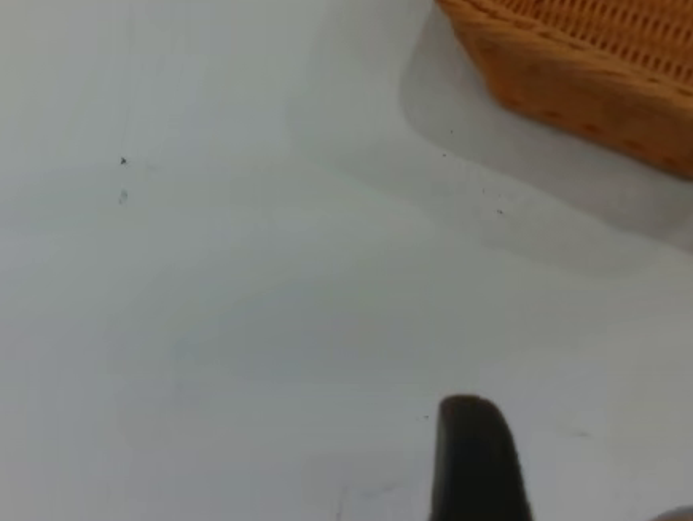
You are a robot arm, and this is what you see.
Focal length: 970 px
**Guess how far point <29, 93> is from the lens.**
0.523 m

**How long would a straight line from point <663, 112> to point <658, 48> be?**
0.109 m

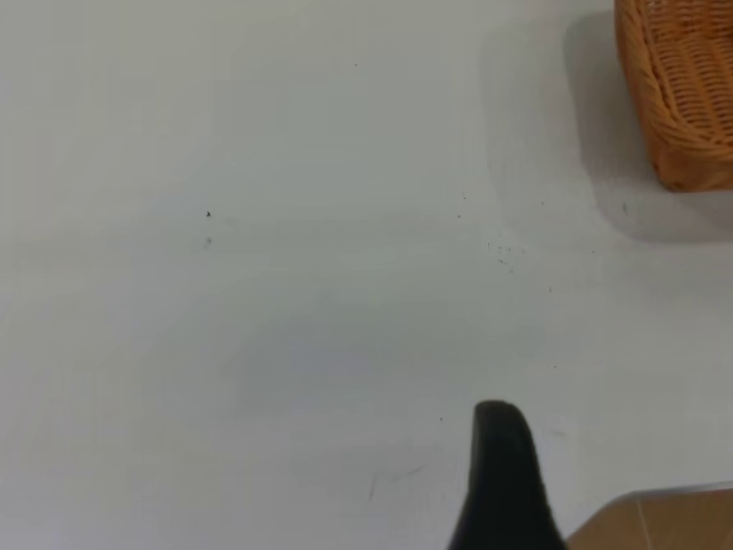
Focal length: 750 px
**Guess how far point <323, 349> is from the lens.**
0.459 m

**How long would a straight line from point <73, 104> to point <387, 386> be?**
0.308 m

